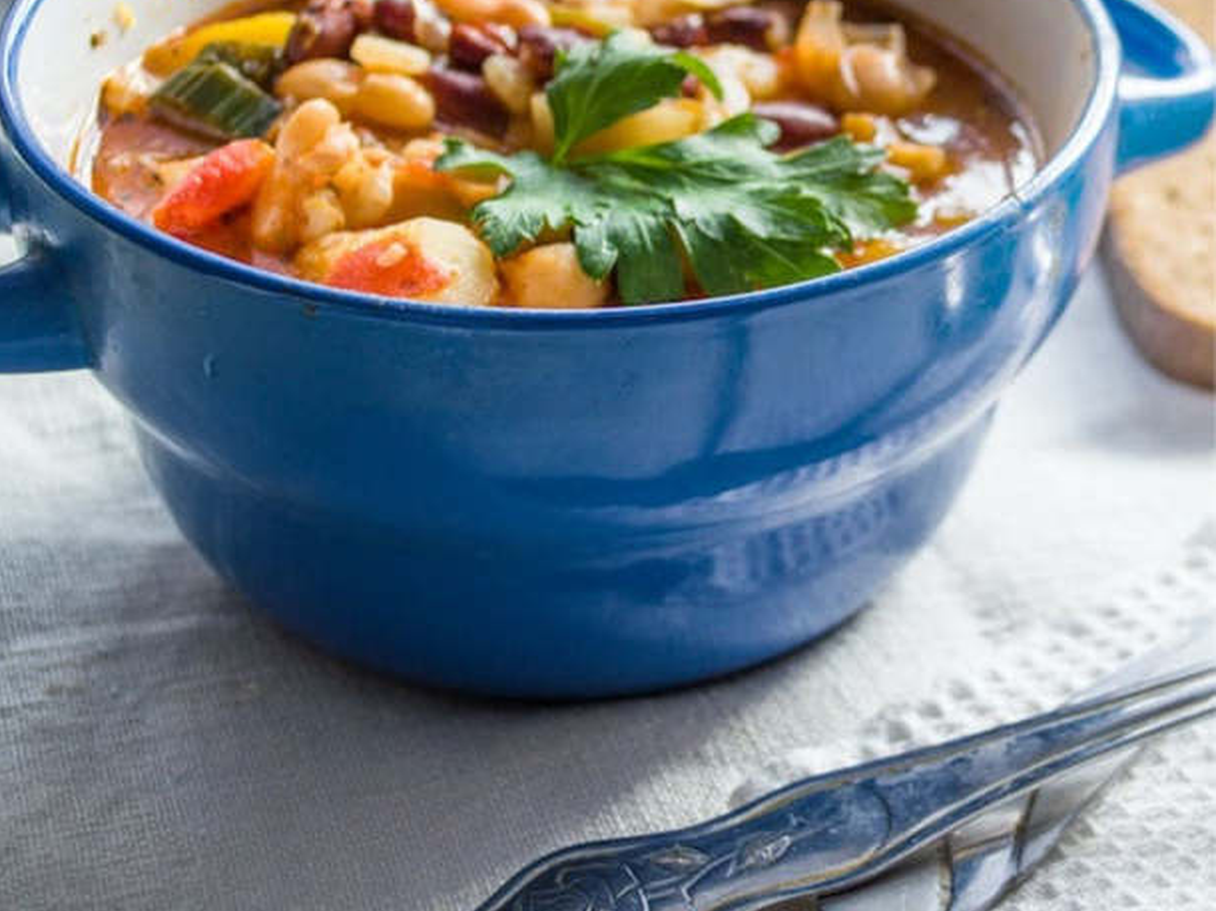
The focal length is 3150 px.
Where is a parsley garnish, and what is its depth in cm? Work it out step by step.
Position in the image: (680, 186)
Edges: (445, 154), (912, 218)
Span in the image = √((912 - 445)² + (218 - 154)²) = 471 px
Actual span ≈ 6.3 cm
Distance = focal length · actual span / span in the image = 3150 · 6.3 / 471 = 42.1 cm
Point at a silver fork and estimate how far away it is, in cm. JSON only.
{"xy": [814, 830], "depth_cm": 40.6}
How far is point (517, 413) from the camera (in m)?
0.391
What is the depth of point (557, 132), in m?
0.433
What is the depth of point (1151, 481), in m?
0.468
